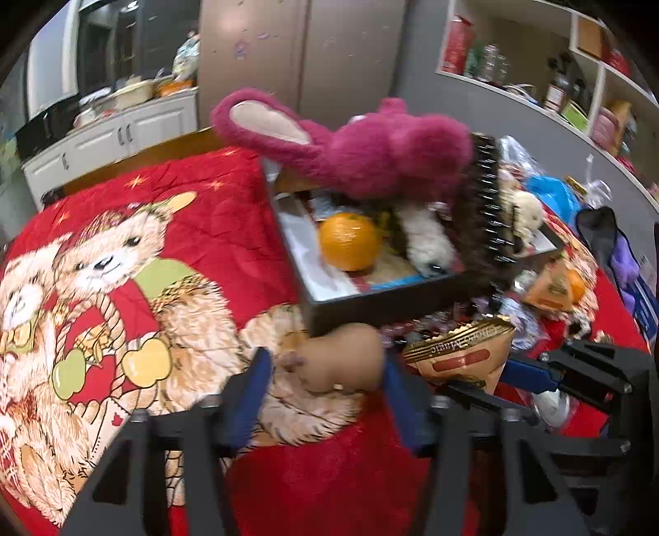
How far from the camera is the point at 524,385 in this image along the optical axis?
0.326 ft

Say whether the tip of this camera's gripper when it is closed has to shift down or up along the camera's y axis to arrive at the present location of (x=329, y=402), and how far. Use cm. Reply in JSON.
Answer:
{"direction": "down", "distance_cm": 2.3}

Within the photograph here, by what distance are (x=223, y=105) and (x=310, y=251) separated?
134 millimetres

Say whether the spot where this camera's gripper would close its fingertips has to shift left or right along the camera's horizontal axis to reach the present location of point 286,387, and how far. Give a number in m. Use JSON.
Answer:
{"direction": "left", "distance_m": 0.019}

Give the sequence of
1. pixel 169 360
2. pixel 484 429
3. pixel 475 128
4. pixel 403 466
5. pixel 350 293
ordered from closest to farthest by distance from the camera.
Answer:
pixel 484 429 → pixel 403 466 → pixel 169 360 → pixel 350 293 → pixel 475 128

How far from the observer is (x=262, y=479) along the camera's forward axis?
0.278 feet

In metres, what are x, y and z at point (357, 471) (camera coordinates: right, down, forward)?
(0.015, 0.086, 0.092)

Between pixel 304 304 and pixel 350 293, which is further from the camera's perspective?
pixel 350 293

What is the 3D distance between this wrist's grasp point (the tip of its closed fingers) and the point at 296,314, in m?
0.028

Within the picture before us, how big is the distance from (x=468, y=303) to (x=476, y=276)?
0.062 meters

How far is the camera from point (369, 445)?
10.2 cm

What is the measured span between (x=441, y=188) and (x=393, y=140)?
48mm

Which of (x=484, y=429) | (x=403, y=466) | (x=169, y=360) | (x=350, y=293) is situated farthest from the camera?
(x=350, y=293)

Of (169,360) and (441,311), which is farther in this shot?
(441,311)

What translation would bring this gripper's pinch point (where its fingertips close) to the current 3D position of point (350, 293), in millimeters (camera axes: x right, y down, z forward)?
(16, -29, 23)

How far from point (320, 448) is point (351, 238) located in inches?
4.52

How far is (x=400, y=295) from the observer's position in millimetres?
123

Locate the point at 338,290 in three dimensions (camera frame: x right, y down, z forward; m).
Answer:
(0.009, 0.004, 0.155)

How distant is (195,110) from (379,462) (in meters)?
1.583

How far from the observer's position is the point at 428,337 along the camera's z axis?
14.2 centimetres

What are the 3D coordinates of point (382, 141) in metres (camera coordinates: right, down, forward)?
(0.035, -0.086, 0.132)

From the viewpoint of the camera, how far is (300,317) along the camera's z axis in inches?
5.67

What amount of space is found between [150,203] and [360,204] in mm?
215

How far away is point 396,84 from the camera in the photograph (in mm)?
959

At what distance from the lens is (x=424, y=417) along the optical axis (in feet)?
0.229

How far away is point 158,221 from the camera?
0.632ft

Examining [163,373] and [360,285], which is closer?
[163,373]
